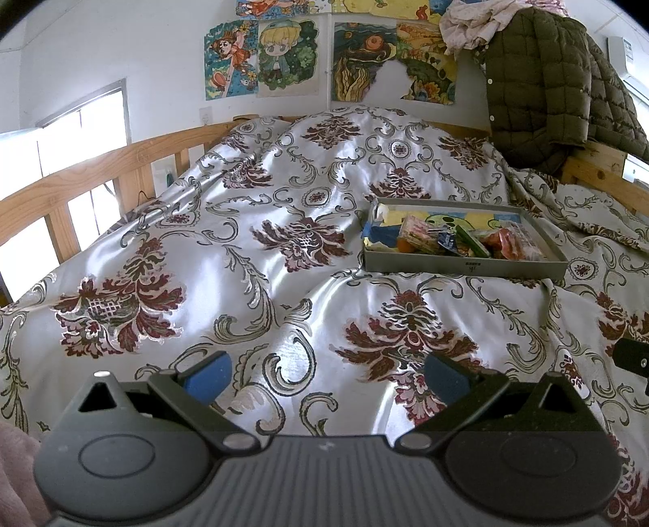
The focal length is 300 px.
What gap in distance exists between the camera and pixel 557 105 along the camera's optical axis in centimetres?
56.3

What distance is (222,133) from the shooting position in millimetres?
919

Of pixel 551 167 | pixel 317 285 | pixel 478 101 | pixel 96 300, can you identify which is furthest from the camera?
pixel 478 101

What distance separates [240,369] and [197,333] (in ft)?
0.246

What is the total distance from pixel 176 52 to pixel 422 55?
1101mm

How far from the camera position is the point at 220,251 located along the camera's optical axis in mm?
356

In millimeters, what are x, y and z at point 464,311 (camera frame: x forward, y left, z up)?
(363, -177, -40)

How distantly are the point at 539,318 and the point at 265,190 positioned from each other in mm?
574

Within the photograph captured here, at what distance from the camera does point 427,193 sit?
2.256ft

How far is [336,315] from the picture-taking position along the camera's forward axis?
0.340 metres

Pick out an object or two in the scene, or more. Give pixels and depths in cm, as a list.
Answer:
- wooden bed rail (81, 174): 35.4 cm
- shallow grey tray (462, 266): 42.6 cm

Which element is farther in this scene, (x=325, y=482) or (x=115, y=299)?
(x=115, y=299)

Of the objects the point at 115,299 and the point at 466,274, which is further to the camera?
the point at 466,274

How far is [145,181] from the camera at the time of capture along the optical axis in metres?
0.543

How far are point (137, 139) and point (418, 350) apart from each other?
159.6cm

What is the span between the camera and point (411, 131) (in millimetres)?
788

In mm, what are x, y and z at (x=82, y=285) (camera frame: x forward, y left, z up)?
(279, 302, -4)

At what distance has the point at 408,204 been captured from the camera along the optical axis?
0.644 meters
